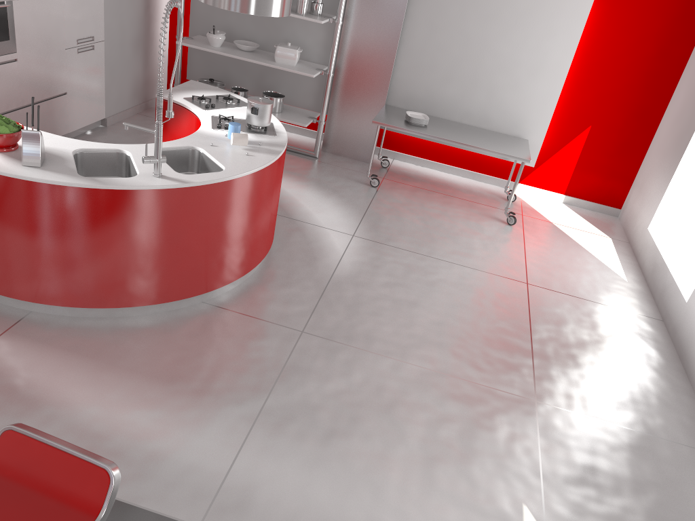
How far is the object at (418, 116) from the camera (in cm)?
601.5
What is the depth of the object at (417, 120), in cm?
603.5
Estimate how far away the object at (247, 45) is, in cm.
631.4
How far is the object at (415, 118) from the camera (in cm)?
603.0
